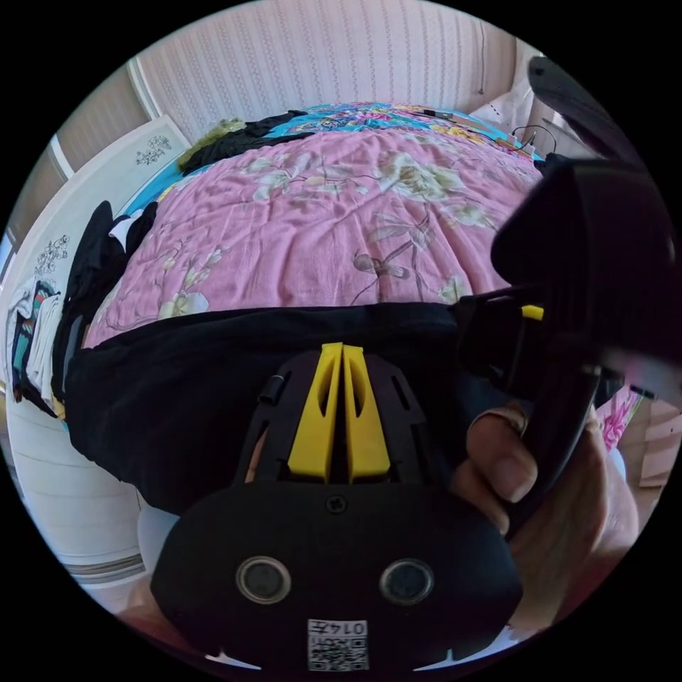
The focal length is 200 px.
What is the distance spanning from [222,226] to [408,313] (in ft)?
1.197

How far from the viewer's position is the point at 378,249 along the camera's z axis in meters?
0.235

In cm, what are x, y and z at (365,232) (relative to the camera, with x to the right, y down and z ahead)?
(2.9, -15.9, 25.0)

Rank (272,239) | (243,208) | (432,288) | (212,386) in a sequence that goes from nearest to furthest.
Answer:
(212,386) → (432,288) → (272,239) → (243,208)

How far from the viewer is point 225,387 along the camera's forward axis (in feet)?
0.548

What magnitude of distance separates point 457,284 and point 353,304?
0.127 metres

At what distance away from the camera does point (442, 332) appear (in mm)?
172

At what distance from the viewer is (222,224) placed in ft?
0.961

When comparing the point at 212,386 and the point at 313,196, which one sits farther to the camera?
the point at 313,196

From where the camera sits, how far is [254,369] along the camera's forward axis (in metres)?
0.173

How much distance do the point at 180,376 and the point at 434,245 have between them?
34.7 cm

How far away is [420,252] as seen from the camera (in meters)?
0.227

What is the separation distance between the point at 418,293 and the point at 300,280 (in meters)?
0.134

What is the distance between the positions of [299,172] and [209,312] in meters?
0.375

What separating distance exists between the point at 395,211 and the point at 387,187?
0.296ft

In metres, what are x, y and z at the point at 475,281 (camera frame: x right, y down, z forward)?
(0.159, -0.080, 0.206)

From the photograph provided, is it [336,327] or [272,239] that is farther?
[272,239]

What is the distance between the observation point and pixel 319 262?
0.760 feet

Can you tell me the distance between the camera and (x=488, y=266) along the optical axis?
209mm

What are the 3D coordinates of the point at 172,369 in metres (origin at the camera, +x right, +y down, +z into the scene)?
(-0.199, 0.024, 0.179)

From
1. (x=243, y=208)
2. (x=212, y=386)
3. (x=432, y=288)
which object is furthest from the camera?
(x=243, y=208)

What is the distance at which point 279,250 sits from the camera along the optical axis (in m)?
0.245

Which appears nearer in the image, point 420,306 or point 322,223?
point 420,306
